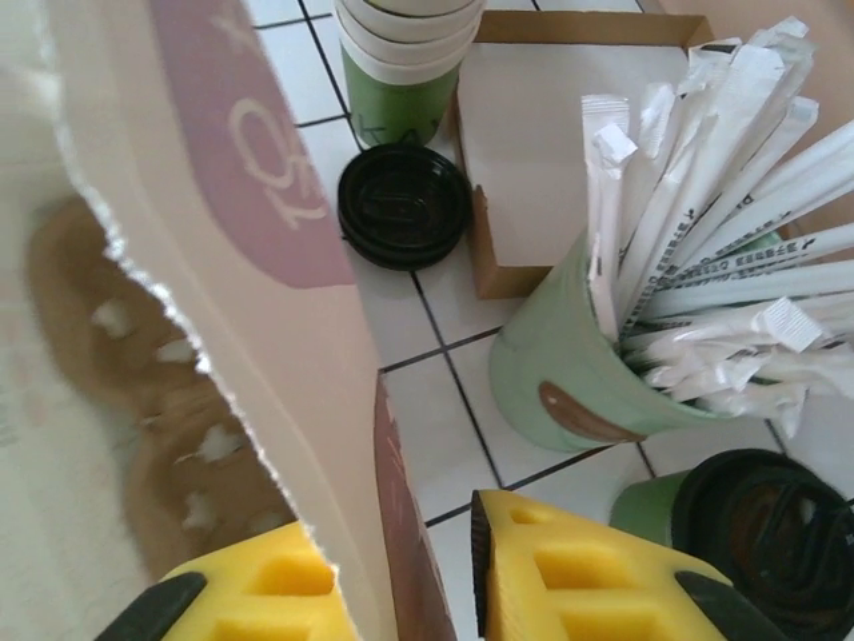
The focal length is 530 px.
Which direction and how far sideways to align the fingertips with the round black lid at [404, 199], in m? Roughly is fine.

0.02 m left

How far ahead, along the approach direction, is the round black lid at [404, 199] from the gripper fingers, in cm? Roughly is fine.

About 30 cm

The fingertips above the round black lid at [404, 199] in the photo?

No

